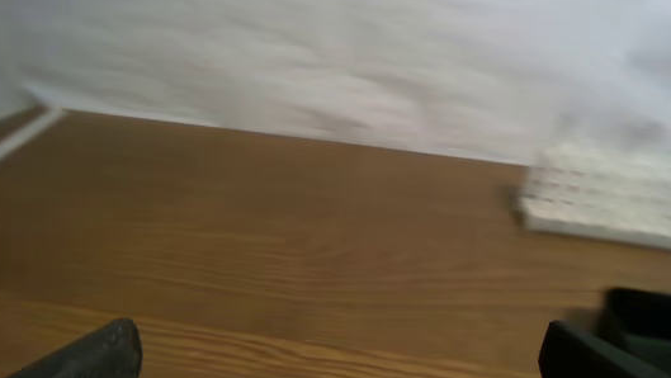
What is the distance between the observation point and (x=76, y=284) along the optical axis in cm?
33.7

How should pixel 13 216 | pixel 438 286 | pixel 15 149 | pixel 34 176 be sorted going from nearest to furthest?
pixel 438 286, pixel 13 216, pixel 34 176, pixel 15 149

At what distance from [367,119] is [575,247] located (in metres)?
0.327

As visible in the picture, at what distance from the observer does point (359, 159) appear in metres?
0.592

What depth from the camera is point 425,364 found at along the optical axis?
293 millimetres

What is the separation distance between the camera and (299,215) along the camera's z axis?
45.7 centimetres

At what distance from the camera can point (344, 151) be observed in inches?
24.05

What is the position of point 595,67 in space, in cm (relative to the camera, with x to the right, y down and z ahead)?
(34.9, -16.2, 54.4)

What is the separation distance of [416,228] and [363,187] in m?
0.102

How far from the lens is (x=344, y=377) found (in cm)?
28.0

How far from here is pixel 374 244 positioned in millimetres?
418

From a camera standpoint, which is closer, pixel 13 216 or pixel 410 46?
pixel 13 216

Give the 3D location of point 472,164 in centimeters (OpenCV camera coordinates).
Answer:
(20.4, -3.7, 60.8)

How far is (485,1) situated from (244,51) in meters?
0.336

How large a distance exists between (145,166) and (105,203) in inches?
3.60

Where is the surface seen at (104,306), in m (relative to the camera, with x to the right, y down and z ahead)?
(-0.180, 0.092, 0.319)

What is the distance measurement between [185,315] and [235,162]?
0.895 ft

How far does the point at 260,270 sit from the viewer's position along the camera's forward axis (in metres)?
0.370

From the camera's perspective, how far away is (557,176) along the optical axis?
43.3cm

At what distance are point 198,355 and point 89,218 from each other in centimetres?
22.2

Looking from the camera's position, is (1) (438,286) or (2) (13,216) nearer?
(1) (438,286)

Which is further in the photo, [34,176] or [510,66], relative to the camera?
[510,66]

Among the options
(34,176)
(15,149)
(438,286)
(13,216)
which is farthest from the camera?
(15,149)
